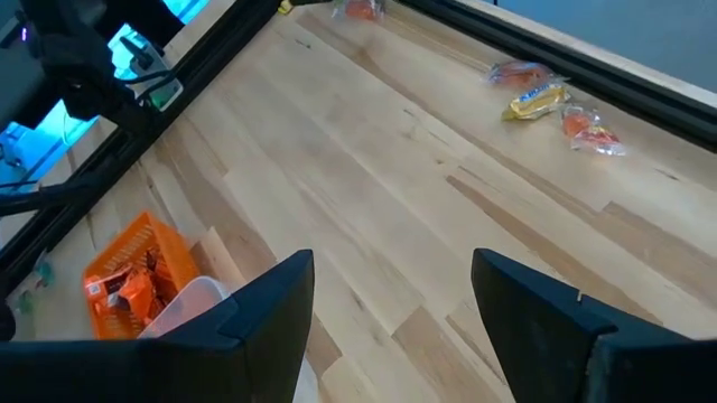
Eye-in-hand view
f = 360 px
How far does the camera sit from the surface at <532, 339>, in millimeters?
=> 76 millimeters
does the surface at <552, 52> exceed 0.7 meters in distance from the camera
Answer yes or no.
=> no
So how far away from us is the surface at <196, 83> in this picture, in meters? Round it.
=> 0.55 meters
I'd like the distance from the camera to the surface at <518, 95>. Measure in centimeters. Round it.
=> 35 centimeters
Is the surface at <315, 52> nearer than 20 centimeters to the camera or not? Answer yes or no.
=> no
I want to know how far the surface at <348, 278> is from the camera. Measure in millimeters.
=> 349 millimeters
